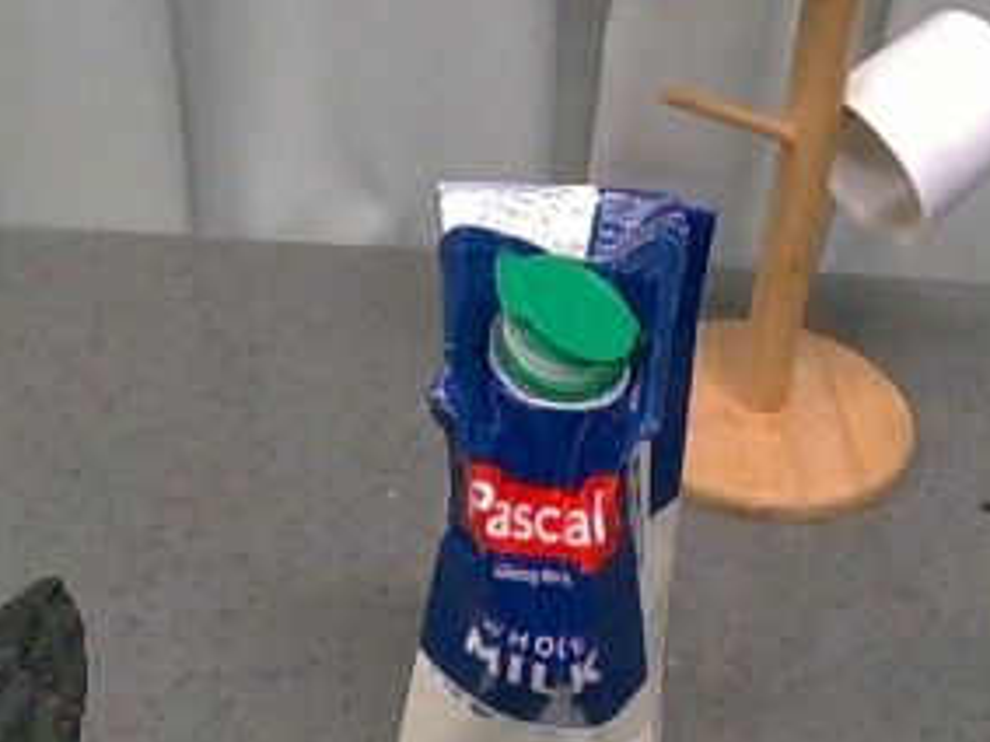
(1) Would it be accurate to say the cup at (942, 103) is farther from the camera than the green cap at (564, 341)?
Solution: yes
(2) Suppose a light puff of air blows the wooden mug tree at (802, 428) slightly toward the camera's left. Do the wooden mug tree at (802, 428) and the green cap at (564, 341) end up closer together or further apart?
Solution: closer together
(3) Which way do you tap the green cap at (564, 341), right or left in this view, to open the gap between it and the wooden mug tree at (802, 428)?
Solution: left
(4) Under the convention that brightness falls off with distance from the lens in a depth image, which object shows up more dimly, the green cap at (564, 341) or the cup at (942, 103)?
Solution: the cup
